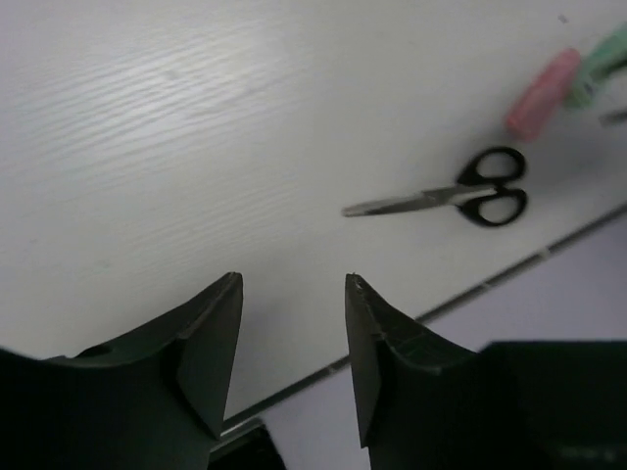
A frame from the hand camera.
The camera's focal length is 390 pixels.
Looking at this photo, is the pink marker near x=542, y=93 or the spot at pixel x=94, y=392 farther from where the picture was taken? The pink marker near x=542, y=93
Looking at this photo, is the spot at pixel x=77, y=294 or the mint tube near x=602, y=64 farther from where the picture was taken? The mint tube near x=602, y=64
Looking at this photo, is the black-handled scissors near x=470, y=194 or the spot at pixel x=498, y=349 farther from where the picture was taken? The black-handled scissors near x=470, y=194
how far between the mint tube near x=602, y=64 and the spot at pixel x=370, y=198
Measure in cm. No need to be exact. 23 centimetres
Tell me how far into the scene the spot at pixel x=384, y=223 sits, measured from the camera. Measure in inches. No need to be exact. 11 inches
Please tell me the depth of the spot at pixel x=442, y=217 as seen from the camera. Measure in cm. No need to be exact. 30 centimetres
